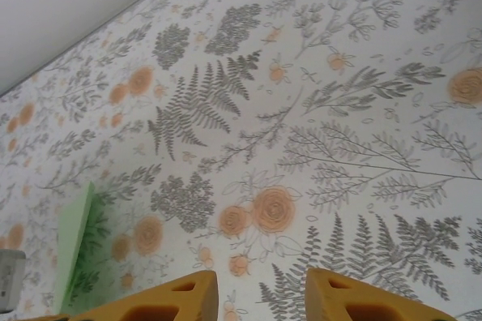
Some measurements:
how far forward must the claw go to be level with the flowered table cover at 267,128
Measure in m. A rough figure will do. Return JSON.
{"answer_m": 0.21}

